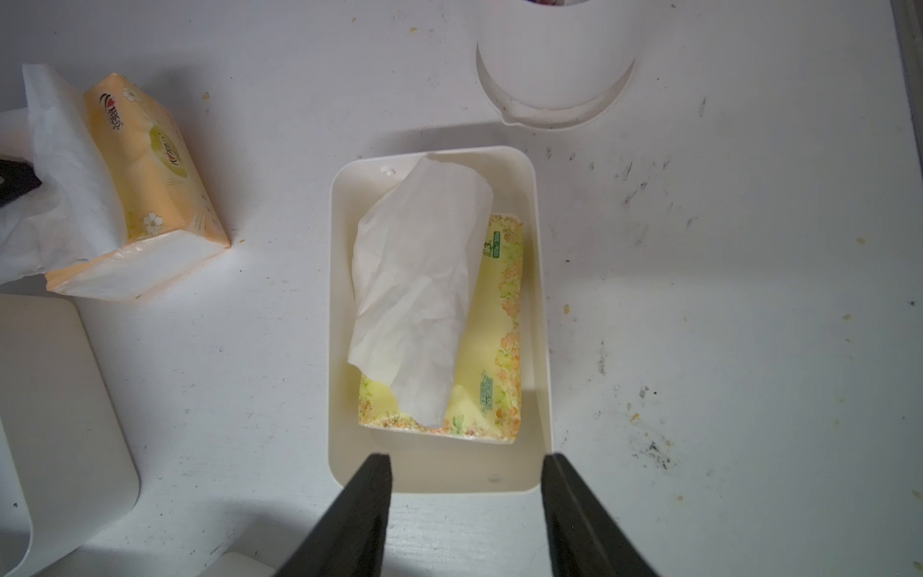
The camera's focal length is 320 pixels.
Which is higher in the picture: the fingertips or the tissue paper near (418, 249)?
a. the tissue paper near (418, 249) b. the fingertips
a
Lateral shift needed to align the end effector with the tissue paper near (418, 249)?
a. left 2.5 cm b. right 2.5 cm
a
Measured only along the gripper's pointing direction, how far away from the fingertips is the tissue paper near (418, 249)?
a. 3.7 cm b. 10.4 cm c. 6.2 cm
b
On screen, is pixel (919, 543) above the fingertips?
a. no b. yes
a
